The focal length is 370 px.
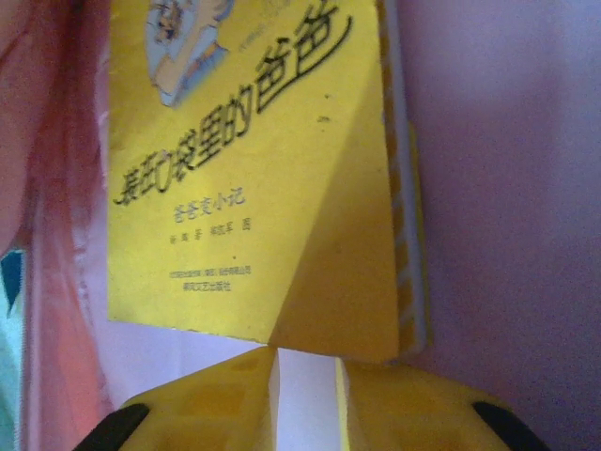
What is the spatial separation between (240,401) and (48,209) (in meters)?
0.22

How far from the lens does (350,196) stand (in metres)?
0.08

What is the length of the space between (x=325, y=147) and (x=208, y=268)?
0.06m

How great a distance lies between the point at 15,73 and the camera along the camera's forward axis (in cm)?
20.2

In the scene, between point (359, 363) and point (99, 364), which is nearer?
point (359, 363)

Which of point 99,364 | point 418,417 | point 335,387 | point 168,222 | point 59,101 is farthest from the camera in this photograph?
point 59,101

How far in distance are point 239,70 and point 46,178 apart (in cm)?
18.5

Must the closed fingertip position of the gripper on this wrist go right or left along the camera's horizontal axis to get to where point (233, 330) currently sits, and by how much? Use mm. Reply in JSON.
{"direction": "left", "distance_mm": 20}

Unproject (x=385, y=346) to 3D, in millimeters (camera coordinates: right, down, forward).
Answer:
(17, 23, 73)

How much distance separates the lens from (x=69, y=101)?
9.20 inches

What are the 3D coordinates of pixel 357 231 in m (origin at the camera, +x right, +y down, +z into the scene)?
(0.012, 0.000, 0.078)

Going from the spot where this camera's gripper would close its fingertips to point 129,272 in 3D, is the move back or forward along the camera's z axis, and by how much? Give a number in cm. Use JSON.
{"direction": "forward", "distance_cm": 5.8}

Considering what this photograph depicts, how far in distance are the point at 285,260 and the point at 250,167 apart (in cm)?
2.9

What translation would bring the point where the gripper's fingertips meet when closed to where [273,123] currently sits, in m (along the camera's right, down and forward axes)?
(-0.009, -0.062, 0.004)

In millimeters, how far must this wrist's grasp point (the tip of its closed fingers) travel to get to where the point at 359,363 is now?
19

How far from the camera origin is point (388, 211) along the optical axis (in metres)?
0.07

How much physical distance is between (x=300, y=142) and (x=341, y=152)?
0.01 meters

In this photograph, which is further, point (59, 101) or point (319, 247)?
point (59, 101)

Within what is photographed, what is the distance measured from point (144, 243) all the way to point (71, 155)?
0.423 ft

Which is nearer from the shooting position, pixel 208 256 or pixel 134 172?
pixel 208 256

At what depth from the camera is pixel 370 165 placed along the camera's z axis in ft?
0.25

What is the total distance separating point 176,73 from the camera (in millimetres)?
134

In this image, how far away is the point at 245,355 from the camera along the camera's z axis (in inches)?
3.32

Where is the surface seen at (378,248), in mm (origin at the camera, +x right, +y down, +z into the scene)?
(16, 4, 75)

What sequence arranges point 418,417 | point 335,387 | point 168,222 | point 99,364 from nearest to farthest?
point 418,417 → point 335,387 → point 168,222 → point 99,364

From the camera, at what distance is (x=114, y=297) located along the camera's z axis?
6.22 inches

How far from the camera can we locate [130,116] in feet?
0.52
